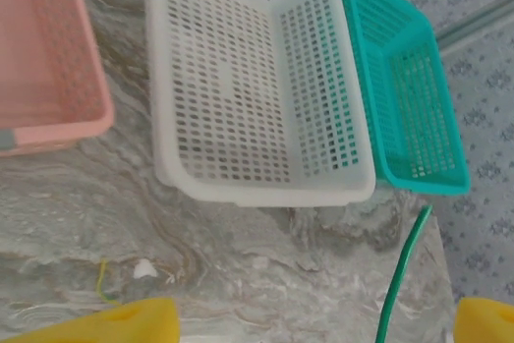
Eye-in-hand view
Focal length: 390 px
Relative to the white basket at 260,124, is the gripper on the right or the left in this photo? right
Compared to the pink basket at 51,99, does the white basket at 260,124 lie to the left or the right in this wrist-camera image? right
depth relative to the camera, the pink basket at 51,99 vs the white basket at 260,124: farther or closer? closer
